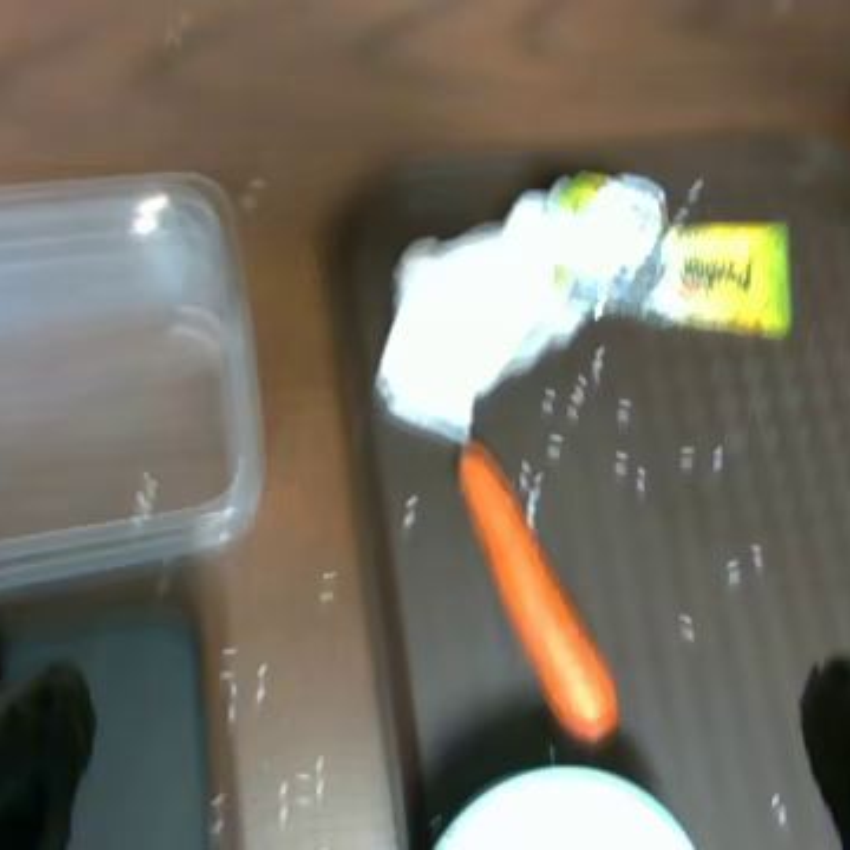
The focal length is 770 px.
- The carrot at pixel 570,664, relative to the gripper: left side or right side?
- Right
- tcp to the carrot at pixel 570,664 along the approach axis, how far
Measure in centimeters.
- 18.3 cm
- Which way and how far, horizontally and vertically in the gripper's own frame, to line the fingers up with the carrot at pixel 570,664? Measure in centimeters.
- 5.2 cm to the right, 16.7 cm down
